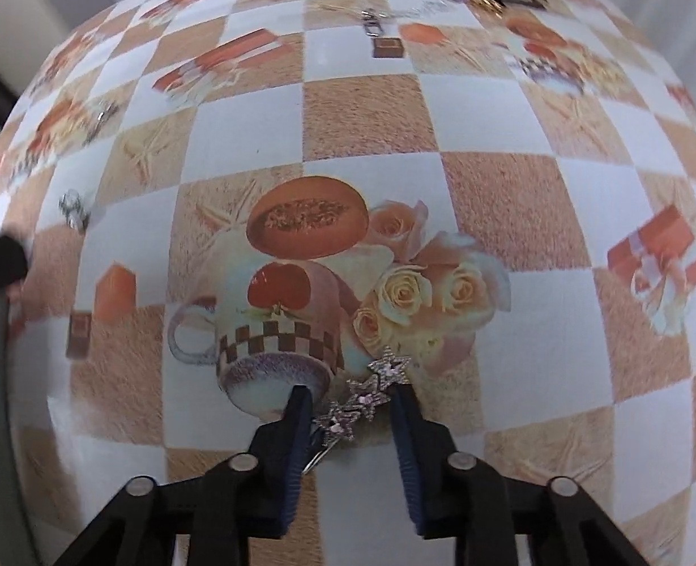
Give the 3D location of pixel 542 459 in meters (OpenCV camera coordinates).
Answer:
(0.080, 0.070, 0.112)

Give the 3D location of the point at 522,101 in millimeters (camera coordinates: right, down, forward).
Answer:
(103, -111, 169)

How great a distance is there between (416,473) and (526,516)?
0.030 meters

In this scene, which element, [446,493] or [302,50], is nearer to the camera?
[446,493]

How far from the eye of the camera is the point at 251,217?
15.3cm

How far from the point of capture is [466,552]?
4.6cm

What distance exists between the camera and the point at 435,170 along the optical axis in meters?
0.155

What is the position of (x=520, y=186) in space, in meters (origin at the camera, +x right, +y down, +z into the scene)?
(0.083, -0.048, 0.151)

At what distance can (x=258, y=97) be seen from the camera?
0.180 m

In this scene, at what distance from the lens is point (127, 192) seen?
167 mm

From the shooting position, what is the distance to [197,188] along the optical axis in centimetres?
16.2

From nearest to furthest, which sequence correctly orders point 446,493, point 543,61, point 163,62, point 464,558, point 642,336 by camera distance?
point 464,558
point 446,493
point 642,336
point 543,61
point 163,62

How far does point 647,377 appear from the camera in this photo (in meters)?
0.117

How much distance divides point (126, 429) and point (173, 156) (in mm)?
146

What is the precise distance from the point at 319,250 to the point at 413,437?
86 millimetres

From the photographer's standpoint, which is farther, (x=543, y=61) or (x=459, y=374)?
(x=543, y=61)

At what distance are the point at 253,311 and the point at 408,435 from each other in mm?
81

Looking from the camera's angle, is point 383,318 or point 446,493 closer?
point 446,493

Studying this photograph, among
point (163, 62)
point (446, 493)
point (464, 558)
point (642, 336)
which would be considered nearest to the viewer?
point (464, 558)

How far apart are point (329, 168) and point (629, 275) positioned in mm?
159

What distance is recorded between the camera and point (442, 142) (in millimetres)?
160

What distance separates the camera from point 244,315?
0.139 metres
